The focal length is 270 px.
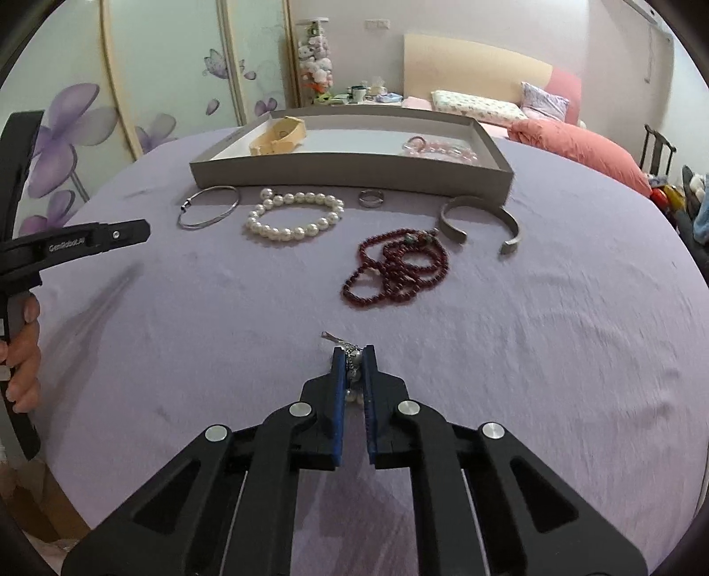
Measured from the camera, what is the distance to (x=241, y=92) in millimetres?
1169

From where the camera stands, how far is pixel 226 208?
228 millimetres

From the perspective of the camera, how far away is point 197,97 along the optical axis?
0.92 m

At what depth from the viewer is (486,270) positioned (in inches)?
6.39

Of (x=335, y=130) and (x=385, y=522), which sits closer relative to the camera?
(x=385, y=522)

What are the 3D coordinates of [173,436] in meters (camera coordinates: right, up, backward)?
(-0.091, -0.074, -0.100)

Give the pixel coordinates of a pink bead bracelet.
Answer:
(439, 151)

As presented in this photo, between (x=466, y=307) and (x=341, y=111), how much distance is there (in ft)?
1.17

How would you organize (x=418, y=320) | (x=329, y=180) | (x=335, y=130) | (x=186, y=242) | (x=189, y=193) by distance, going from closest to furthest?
(x=418, y=320), (x=186, y=242), (x=329, y=180), (x=189, y=193), (x=335, y=130)

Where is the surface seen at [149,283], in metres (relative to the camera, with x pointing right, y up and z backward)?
(-0.160, 0.004, -0.170)

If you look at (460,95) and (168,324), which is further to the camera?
(460,95)

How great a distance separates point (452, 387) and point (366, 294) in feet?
0.23

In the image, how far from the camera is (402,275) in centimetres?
15.7

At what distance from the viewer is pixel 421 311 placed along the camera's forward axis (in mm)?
145

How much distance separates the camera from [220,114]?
1118mm

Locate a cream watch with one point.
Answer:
[279,135]

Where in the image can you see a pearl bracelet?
(295, 215)

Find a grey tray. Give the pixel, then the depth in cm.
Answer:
(350, 175), 22.3 cm

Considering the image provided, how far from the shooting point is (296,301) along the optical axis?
153mm

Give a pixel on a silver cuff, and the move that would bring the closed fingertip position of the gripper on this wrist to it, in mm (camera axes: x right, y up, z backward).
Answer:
(481,222), offset (100, 89, -68)

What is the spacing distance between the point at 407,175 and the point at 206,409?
217 millimetres

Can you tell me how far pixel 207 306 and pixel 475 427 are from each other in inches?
6.38

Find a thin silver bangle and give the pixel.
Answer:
(208,206)
